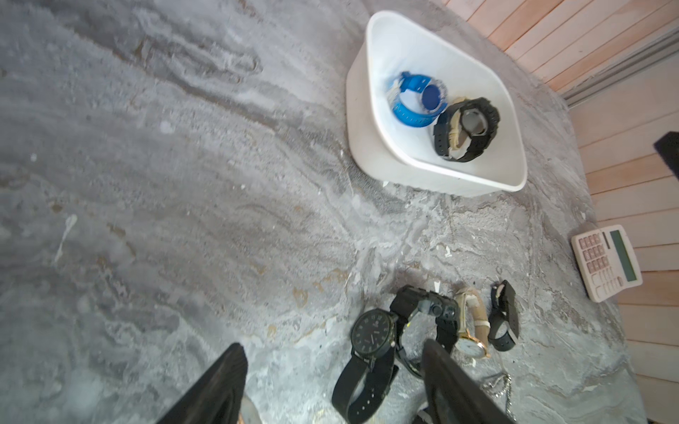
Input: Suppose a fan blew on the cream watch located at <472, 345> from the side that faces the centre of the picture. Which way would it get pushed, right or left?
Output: right
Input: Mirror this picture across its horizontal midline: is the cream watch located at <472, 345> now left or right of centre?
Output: right
